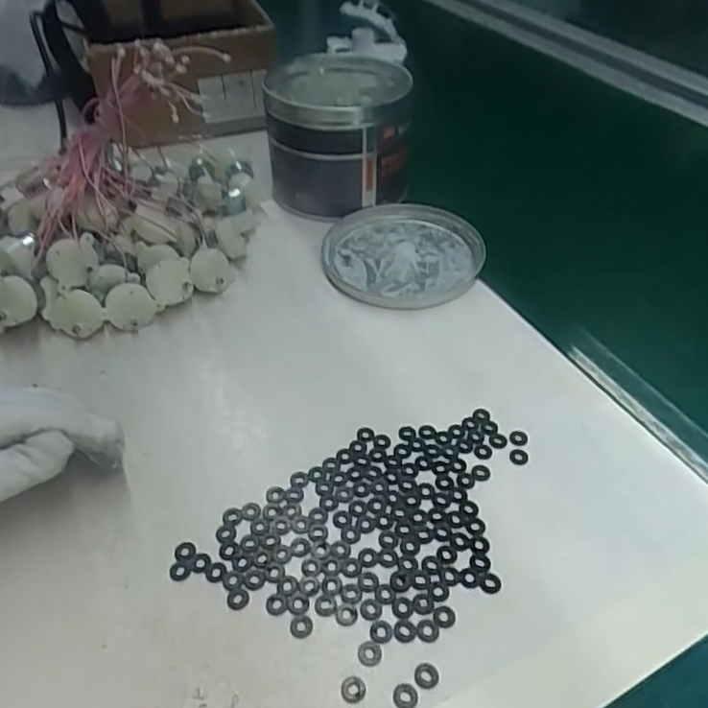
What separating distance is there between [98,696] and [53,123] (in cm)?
59.5

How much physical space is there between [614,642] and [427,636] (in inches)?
3.40

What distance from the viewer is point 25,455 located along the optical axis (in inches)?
11.75

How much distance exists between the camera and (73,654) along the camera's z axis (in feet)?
0.918

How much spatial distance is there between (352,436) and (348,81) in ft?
1.251

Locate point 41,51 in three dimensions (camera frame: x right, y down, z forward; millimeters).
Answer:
(-334, -324, 650)

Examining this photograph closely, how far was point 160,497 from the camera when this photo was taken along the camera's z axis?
341 millimetres

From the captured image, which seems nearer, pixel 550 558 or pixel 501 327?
pixel 550 558

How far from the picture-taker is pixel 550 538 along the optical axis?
32.1cm

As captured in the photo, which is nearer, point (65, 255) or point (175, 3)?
point (65, 255)

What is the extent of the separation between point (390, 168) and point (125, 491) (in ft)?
1.112

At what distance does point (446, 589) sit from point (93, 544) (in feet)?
0.603

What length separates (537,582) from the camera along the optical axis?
30.4 centimetres

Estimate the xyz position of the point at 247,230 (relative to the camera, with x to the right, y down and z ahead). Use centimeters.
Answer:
(-9.0, -10.4, 51.2)

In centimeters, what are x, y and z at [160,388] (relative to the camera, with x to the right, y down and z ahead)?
(-12.8, 2.3, 40.3)

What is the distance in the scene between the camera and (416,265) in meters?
0.496

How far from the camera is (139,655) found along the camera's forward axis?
280 mm

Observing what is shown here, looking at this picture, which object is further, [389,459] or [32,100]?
[32,100]

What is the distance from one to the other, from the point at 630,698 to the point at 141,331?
1.210 feet

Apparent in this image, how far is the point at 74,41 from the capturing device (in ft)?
2.005

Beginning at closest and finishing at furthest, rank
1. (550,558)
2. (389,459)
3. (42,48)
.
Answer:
(550,558) < (389,459) < (42,48)

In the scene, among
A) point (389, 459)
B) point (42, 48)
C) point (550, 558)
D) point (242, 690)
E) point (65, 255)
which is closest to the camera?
point (242, 690)

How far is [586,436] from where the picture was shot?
1.214ft
